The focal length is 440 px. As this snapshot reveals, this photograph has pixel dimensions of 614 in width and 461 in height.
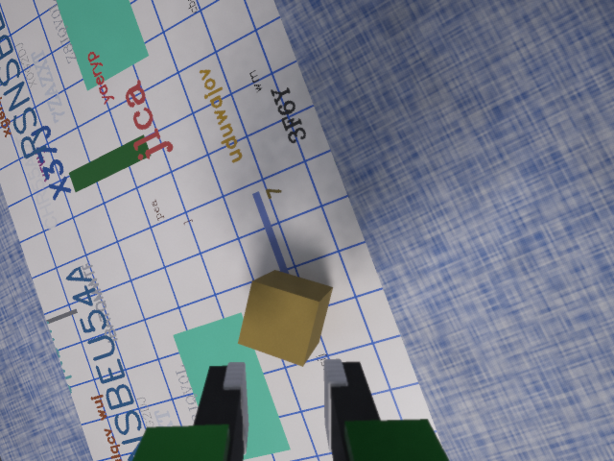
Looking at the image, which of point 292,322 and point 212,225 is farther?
point 212,225

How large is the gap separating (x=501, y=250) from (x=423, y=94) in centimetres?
8.4

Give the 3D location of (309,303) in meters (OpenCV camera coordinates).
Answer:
(0.001, 0.033, 0.205)

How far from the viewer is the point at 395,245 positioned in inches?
9.12

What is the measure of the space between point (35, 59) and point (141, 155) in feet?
0.331

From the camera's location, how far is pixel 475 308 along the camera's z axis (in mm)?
225

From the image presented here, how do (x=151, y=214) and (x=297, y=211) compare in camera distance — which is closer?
(x=297, y=211)

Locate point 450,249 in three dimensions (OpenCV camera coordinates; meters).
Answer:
(0.071, 0.009, 0.226)

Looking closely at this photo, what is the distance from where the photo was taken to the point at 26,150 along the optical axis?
0.281m

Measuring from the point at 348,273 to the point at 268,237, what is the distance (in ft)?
0.159

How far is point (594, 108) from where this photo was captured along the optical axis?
0.685 ft

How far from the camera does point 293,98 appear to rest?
0.784ft

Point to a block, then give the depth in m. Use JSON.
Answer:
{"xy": [285, 316], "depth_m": 0.208}

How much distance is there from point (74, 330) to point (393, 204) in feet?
0.714

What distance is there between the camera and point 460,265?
0.739ft

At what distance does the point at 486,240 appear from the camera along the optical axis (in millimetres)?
222

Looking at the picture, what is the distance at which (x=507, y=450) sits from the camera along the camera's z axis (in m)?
0.225
